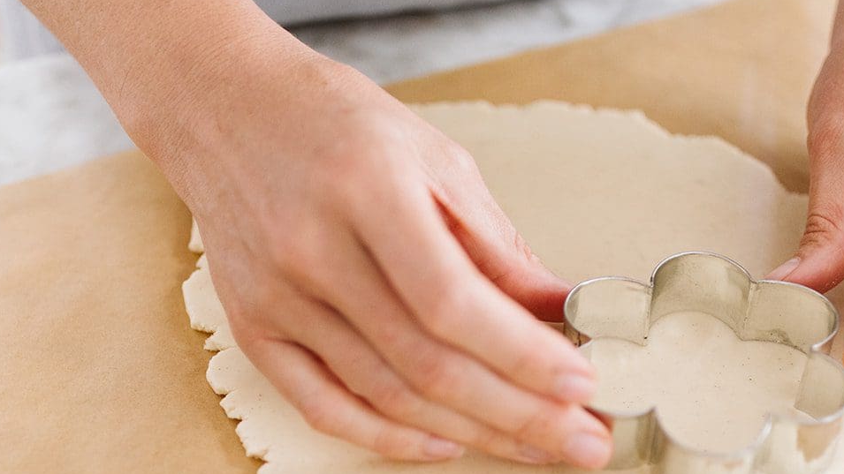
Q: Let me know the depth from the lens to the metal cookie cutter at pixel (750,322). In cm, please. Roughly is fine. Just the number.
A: 54
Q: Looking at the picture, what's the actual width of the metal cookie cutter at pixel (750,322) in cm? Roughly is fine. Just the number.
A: 9
